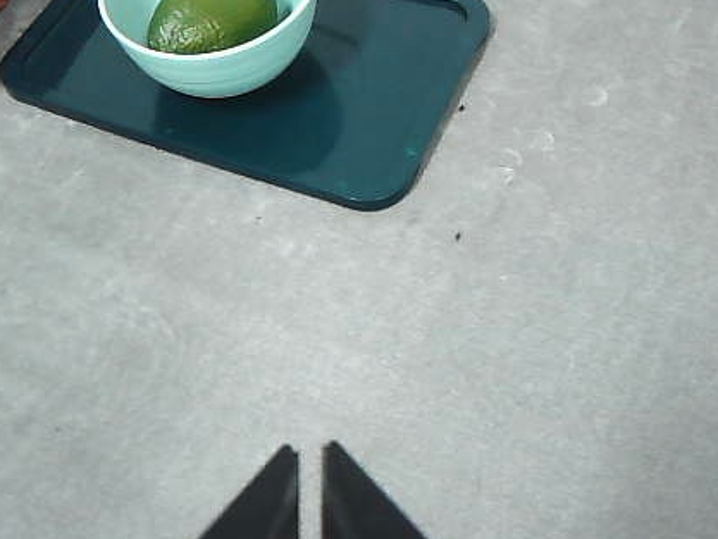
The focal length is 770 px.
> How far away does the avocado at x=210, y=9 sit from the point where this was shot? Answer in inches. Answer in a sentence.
The distance from the camera to the avocado at x=210, y=9 is 16.3 in.
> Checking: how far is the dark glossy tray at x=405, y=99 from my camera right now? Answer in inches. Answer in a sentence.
Relative to the camera, the dark glossy tray at x=405, y=99 sits at a depth of 17.2 in.
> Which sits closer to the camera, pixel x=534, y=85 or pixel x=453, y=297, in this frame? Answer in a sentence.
Depth-wise, of pixel x=534, y=85 and pixel x=453, y=297, the nearer is pixel x=453, y=297.
